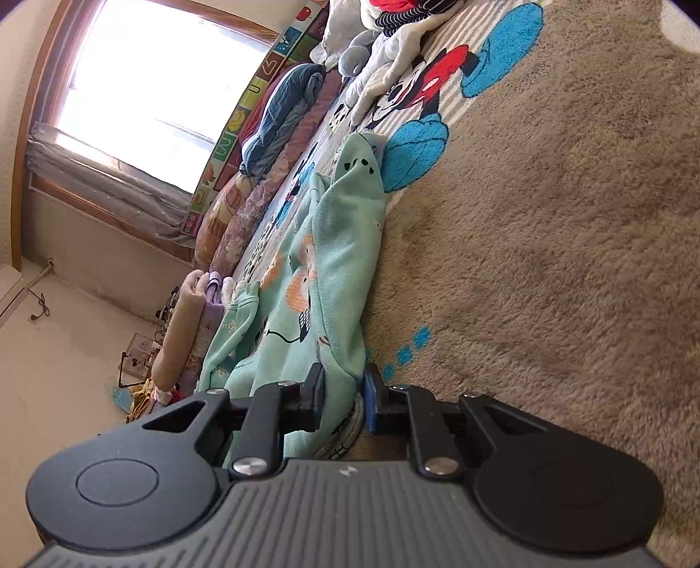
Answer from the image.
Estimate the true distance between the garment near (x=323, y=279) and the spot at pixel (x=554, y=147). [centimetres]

13.3 centimeters

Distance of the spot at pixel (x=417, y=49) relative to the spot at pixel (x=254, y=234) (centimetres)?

116.6 centimeters

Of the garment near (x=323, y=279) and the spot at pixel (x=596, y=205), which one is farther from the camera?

The garment near (x=323, y=279)

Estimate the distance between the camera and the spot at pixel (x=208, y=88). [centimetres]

146.7 centimeters

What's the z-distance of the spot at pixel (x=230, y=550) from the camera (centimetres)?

3.5 centimeters

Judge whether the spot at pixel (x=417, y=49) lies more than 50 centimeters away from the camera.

No

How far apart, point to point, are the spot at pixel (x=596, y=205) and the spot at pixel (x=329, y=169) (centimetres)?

43.7 centimeters

